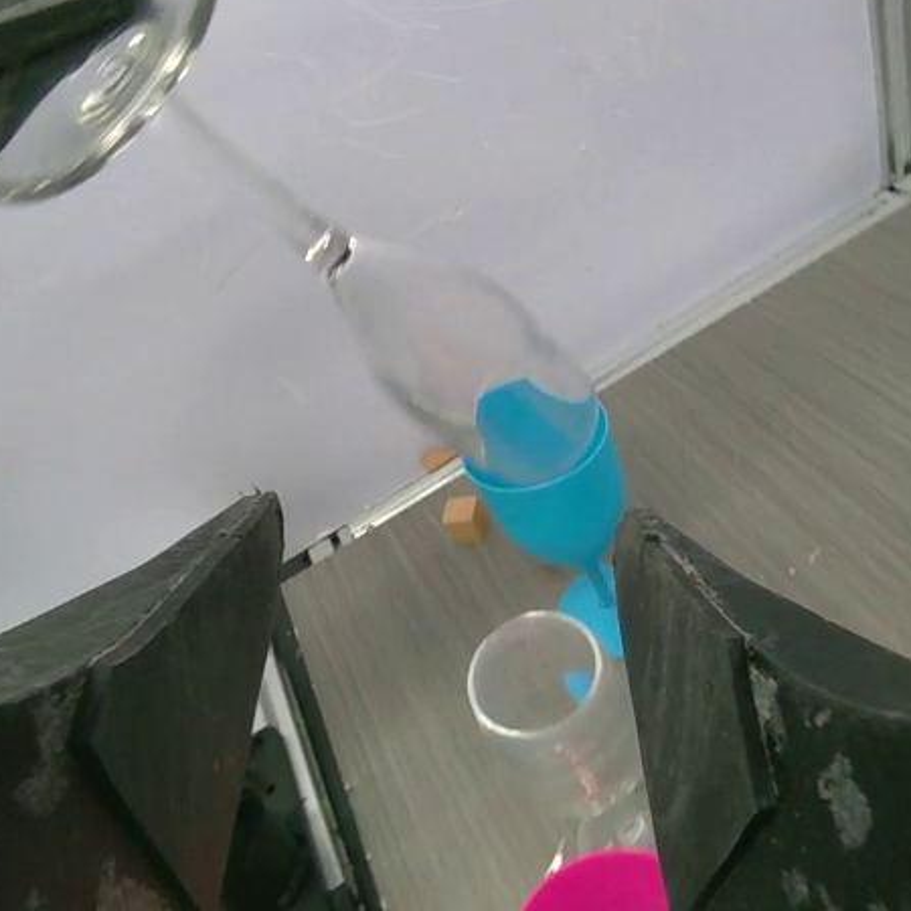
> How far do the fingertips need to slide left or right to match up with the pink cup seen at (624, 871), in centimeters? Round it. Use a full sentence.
The lateral offset of the pink cup seen at (624, 871) from the gripper fingertips is 6 cm to the right.
